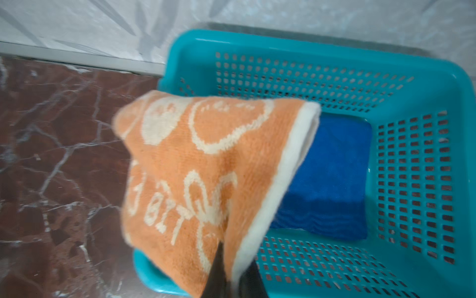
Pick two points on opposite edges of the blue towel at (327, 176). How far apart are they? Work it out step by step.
Physical span ≈ 17.8 cm
Edges: (318, 234), (338, 115)
Apparent span = √((338 - 318)² + (234 - 115)²) = 121 px
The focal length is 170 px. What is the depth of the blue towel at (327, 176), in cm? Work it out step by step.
Depth = focal length × physical span / apparent span = 170 × 17.8 / 121 = 25.0 cm
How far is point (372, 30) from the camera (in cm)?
20.6
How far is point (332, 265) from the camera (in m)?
0.208
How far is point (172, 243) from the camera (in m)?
0.122
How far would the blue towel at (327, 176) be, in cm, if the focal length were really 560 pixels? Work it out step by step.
Depth = focal length × physical span / apparent span = 560 × 17.8 / 121 = 82.4 cm
